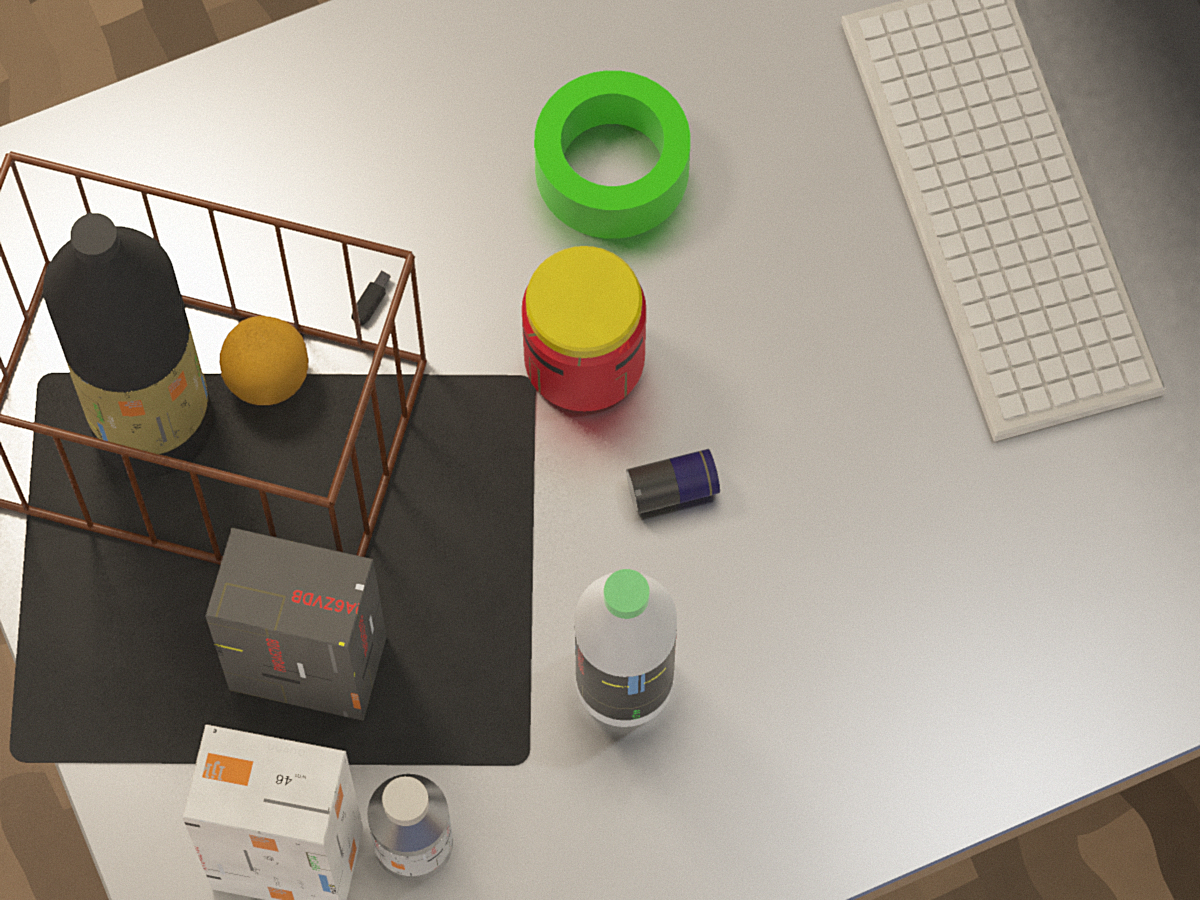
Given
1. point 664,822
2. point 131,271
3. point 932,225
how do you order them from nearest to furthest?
point 131,271 → point 664,822 → point 932,225

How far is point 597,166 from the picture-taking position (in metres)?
2.536

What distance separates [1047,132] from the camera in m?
2.527

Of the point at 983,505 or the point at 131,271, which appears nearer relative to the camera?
the point at 131,271

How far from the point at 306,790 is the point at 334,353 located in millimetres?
423

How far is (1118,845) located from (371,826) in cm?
122.8

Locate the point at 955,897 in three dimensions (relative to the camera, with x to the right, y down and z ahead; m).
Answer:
(0.343, 0.431, 3.275)

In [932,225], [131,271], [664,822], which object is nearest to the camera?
[131,271]

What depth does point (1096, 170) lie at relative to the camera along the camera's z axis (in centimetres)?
253.4

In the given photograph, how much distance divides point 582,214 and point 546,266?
11.2 centimetres

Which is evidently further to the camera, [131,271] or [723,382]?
[723,382]

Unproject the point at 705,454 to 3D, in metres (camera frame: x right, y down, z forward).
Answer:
(0.075, 0.003, 2.415)

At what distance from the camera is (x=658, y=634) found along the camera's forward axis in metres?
2.245

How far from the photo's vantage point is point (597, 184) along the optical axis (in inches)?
97.50

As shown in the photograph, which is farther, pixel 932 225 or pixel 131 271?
pixel 932 225

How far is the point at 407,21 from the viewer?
258.2cm

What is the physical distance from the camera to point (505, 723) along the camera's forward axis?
2.371m

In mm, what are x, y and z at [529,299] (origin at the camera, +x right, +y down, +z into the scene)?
(-49, -105, 2375)

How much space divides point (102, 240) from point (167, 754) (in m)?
0.397

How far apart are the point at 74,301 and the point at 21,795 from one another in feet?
3.962

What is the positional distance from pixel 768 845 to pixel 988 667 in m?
0.203

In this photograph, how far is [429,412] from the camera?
96.83 inches

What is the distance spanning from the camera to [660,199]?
2.480 metres
